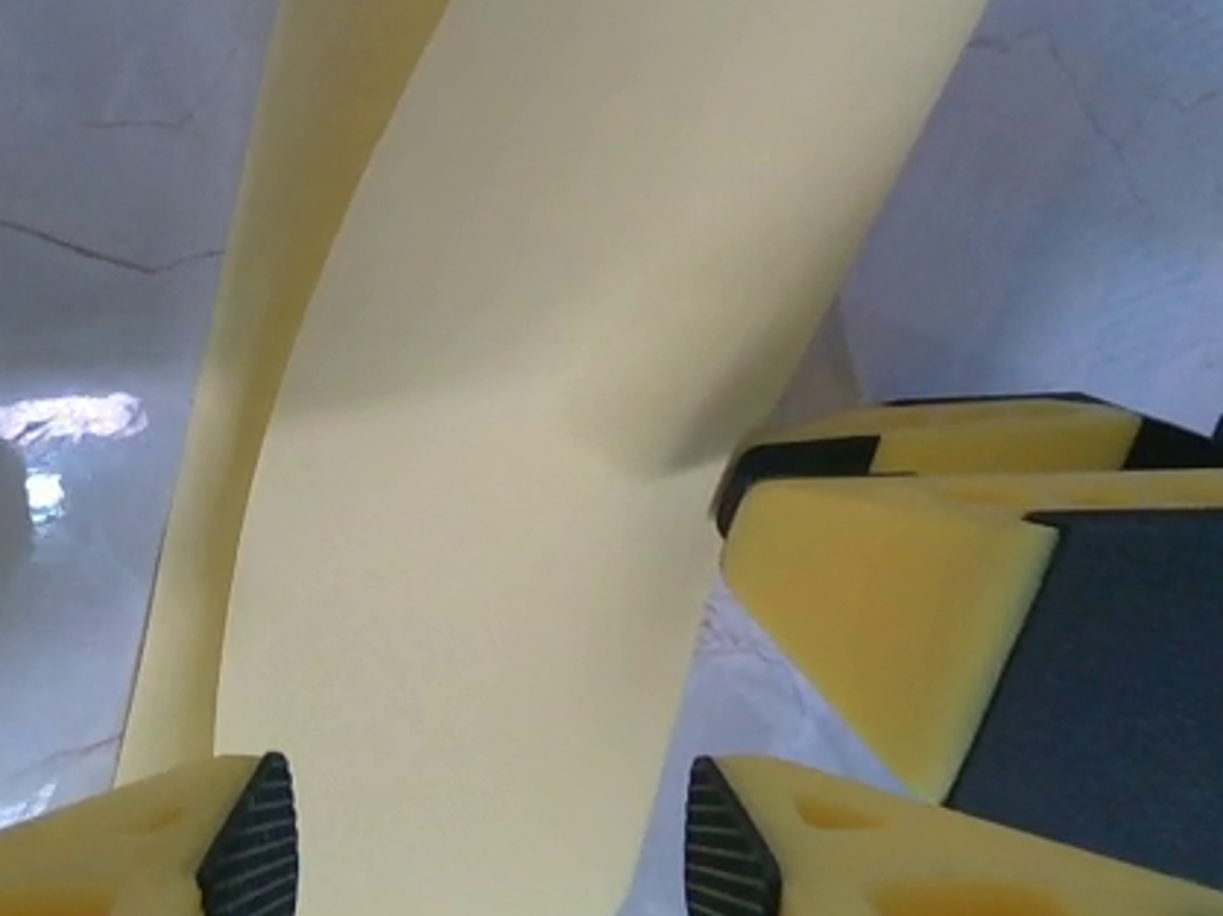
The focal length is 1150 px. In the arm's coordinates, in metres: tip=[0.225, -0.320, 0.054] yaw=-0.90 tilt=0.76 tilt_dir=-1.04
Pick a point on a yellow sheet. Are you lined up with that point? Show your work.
Yellow sheet: at (700, 36)
Where the gripper would land if lowered straight down: (233, 590)
Gap right in the image ≈ 0.062 m
Gap up in the image ≈ 0.046 m
Image right, in the arm's axes = (cos(yaw), sin(yaw)) = (cos(-0.90), sin(-0.90)) = (0.622, -0.783)
Image up, in the arm's axes = (-sin(yaw), cos(yaw)) = (0.783, 0.622)
Move = gap right × image right + gap up × image up = 0.062 × (0.622, -0.783) + 0.046 × (0.783, 0.622) = (0.075, -0.020) m
New position = tip + move = (0.225, -0.320) + (0.075, -0.020) = (0.300, -0.340) m
Length of the move = √(0.075² + (-0.020)²) = 0.078 m
Lined up (within 0.02 m)? 0.078 ≥ 0.02, so no
